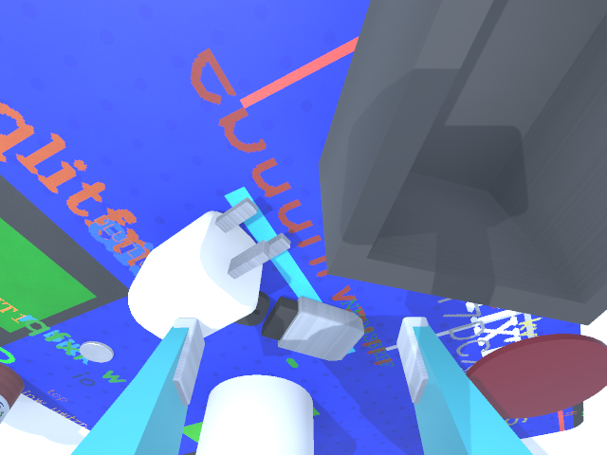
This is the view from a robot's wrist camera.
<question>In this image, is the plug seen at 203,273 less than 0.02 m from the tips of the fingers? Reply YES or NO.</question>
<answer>NO.</answer>
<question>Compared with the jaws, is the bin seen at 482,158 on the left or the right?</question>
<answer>Right.</answer>
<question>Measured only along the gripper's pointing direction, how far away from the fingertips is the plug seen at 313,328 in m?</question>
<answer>0.031 m.</answer>
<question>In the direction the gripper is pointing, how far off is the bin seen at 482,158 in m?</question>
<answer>0.041 m.</answer>
